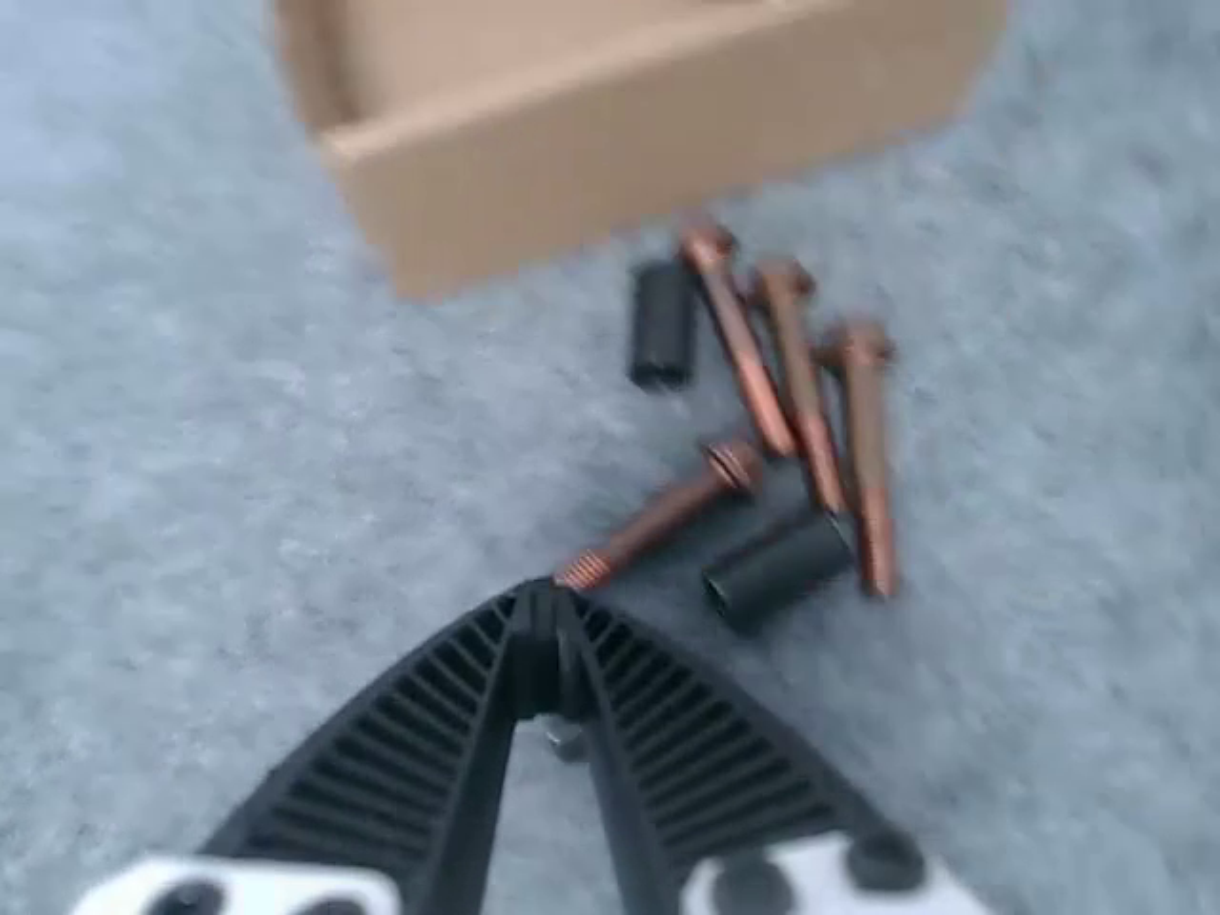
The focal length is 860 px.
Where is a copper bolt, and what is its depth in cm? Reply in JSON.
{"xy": [710, 246], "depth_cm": 24.9}
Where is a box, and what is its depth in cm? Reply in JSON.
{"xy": [492, 134], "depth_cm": 21.5}
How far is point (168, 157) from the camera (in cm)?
30.3
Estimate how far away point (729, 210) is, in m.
0.270
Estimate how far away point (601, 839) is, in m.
0.203
